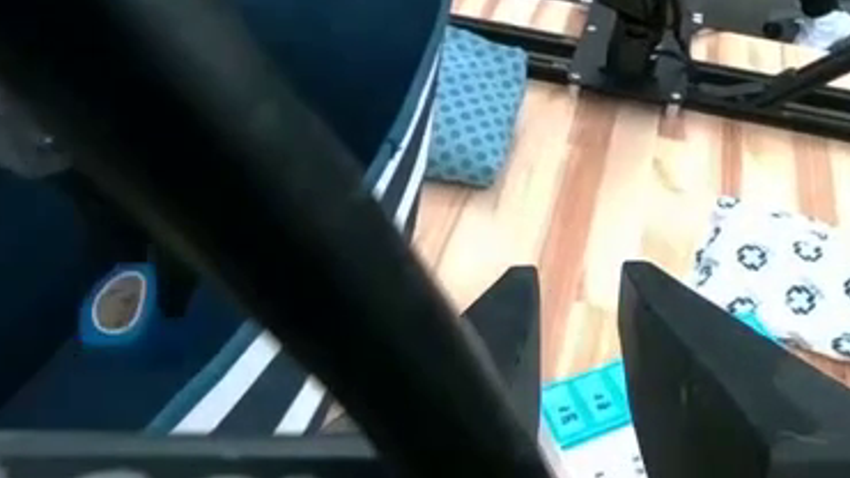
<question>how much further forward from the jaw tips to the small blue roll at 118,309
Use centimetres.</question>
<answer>26.2 centimetres</answer>
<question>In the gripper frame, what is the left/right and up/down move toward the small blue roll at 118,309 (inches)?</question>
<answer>9.2 inches left / 6.2 inches down</answer>
